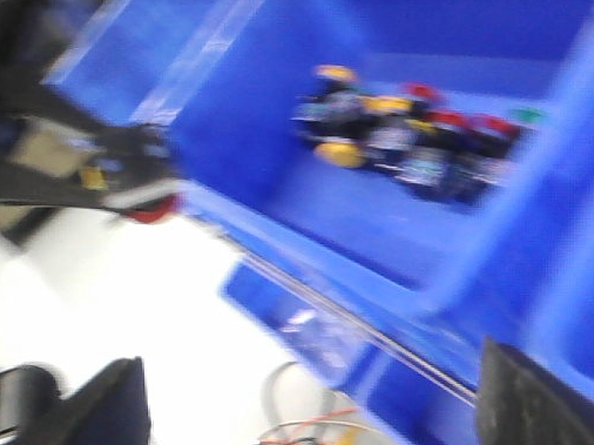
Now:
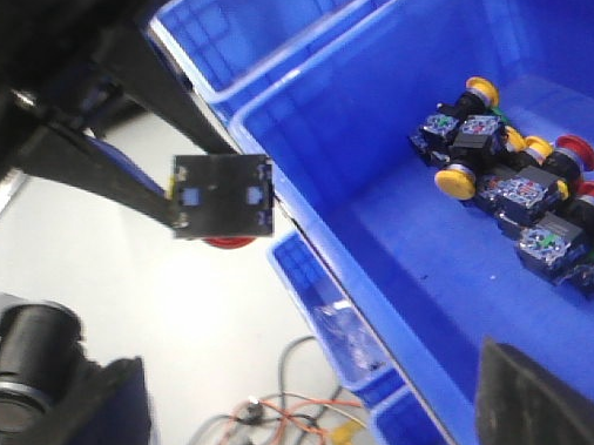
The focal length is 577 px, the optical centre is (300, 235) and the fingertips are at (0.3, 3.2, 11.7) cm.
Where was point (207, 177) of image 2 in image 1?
[119, 147]
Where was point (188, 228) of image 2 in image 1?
[114, 187]
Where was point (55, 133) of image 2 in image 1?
out of view
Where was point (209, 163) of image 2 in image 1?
[118, 136]
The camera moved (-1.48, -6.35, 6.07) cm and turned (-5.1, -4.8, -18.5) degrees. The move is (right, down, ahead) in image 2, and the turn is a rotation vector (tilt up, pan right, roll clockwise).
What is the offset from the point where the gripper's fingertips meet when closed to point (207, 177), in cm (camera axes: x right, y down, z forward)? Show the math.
Match in image 1: (119, 147)
Lens distortion: small
With the camera's turn undone = (119, 147) rotated by (5.1, 4.8, 18.5) degrees = (212, 51)
Shift in y = 51 − 177 = -126 px
Pixels from centre = 51 − 235 = -184 px
Depth = (focal length × move down − pixels from centre × move ahead) / shift = (577 × (-6.35) − (-184) × 6.07) / (-126) = (-3663.95 − (-1116.88)) / (-126) = -2547.07 / (-126) = 20.2 cm
Right of the camera = (x − centre x) × depth / focal length = (207 − 300) × 20.2 / 577 = -3.3 cm
Down from the camera = (y − centre y) × depth / focal length = (177 − 235) × 20.2 / 577 = -2.0 cm
Offset = (right, down, depth) − fingertips = (-3.3, -2.0, 20.2) − (0.3, 3.2, 11.7) = (-3.6, -5.2, 8.5) cm
Between the fingers? no
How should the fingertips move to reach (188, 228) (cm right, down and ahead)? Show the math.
Match in image 1: (114, 187)
Lens distortion: small
With the camera's turn undone = (114, 187) rotated by (5.1, 4.8, 18.5) degrees = (195, 88)
Shift in y = 88 − 228 = -140 px
Pixels from centre = 88 − 235 = -147 px
Depth = (focal length × move down − pixels from centre × move ahead) / shift = (577 × (-6.35) − (-147) × 6.07) / (-140) = (-3663.95 − (-892.29)) / (-140) = -2771.66 / (-140) = 19.8 cm
Right of the camera = (x − centre x) × depth / focal length = (188 − 300) × 19.8 / 577 = -3.8 cm
Down from the camera = (y − centre y) × depth / focal length = (228 − 235) × 19.8 / 577 = -0.2 cm
Offset = (right, down, depth) − fingertips = (-3.8, -0.2, 19.8) − (0.3, 3.2, 11.7) = (-4.1, -3.4, 8.1) cm
Between the fingers? no
